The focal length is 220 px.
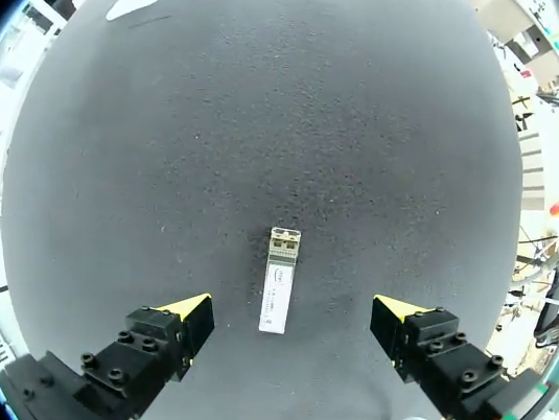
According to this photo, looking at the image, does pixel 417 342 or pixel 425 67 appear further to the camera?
pixel 425 67

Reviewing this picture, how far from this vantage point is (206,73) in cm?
11.5

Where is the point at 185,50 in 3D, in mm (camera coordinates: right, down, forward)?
(-68, -114, 116)

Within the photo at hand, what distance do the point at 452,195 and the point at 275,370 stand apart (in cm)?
16.1

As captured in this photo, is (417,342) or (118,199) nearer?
(417,342)

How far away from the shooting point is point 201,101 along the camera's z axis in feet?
0.376

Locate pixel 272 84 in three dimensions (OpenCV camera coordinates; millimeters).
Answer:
(-5, -74, 114)

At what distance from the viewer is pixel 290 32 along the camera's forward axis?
0.114m

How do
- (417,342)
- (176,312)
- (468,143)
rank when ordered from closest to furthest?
(417,342) → (176,312) → (468,143)

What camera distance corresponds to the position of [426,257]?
11.1 centimetres

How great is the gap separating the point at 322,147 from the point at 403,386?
18.6 centimetres

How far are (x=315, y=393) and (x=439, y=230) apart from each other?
0.137m

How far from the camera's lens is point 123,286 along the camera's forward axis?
4.48 inches

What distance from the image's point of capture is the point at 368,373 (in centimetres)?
11.0

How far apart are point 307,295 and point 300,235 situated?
0.116ft

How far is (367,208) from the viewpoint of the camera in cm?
11.2

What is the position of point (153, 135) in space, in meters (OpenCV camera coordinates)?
(-0.079, -0.047, 0.115)

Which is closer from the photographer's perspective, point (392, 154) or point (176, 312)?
point (176, 312)

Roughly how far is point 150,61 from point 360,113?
155 mm

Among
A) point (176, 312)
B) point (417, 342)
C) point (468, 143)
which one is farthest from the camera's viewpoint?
point (468, 143)

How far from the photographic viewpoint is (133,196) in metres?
0.115

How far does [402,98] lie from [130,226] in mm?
190

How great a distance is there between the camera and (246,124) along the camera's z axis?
11.4cm
